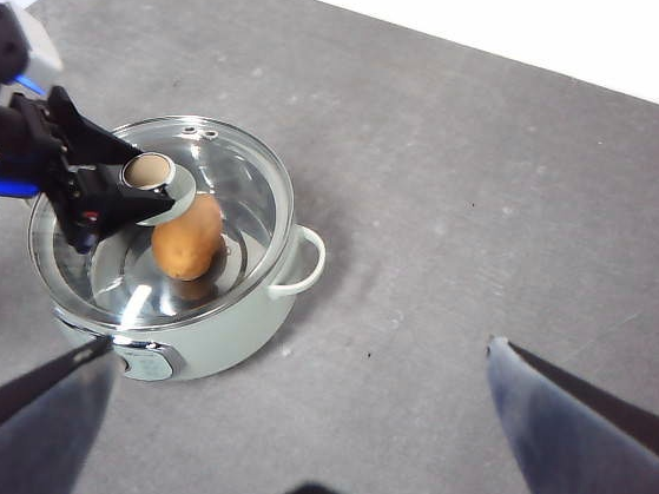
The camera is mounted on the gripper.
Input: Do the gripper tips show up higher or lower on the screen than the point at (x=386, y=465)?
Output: In the picture, the gripper tips appear higher than the point at (x=386, y=465).
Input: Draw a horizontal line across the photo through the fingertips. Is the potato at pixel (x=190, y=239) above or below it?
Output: In the photo, the potato at pixel (x=190, y=239) is above the fingertips.
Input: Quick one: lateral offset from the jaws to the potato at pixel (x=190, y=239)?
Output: Lining my fingers up with the potato at pixel (x=190, y=239) takes a sideways move of 109 mm left.
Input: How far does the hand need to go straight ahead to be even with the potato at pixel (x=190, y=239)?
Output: The gripper's remaining advance to be level with the potato at pixel (x=190, y=239) is 367 mm.
